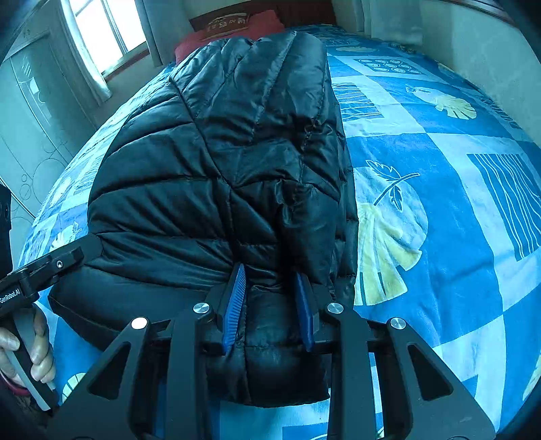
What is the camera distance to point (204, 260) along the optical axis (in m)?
0.115

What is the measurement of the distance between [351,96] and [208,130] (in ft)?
0.869

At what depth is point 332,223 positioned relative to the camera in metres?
0.112

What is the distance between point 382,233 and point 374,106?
0.697 feet

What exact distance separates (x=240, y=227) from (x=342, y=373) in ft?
0.290

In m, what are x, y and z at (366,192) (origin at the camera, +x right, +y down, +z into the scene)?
(0.084, -0.024, 0.171)

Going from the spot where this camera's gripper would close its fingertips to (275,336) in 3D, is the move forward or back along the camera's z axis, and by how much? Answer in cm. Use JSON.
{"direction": "back", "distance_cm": 3.6}

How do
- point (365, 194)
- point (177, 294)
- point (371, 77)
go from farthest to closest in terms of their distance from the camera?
point (371, 77), point (365, 194), point (177, 294)

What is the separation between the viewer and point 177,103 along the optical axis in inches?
5.35

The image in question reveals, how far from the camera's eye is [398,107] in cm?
23.5

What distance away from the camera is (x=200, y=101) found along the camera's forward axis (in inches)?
5.12

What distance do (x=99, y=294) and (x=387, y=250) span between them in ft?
0.685

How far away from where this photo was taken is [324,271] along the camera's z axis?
10.4cm

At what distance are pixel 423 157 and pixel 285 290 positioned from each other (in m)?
0.201

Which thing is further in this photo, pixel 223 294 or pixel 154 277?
pixel 154 277

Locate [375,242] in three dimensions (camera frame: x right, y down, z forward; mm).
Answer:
(80, 18, 146)

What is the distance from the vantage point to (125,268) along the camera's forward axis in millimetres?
107

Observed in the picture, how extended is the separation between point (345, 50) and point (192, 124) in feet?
2.237

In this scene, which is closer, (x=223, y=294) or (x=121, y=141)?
(x=223, y=294)

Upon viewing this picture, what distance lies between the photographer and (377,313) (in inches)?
4.63

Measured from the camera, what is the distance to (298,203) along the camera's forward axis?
109 millimetres

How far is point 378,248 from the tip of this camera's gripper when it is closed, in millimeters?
82

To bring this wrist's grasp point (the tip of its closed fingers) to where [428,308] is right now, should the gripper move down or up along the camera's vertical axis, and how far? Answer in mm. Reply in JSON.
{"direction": "down", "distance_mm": 27}

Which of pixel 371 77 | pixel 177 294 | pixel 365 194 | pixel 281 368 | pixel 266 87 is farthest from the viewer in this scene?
pixel 371 77

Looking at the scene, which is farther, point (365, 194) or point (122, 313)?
point (365, 194)

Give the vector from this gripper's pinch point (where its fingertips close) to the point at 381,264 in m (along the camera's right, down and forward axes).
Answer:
(0.080, -0.003, 0.006)

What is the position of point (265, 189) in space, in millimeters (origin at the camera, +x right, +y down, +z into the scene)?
(-3, -16, 112)
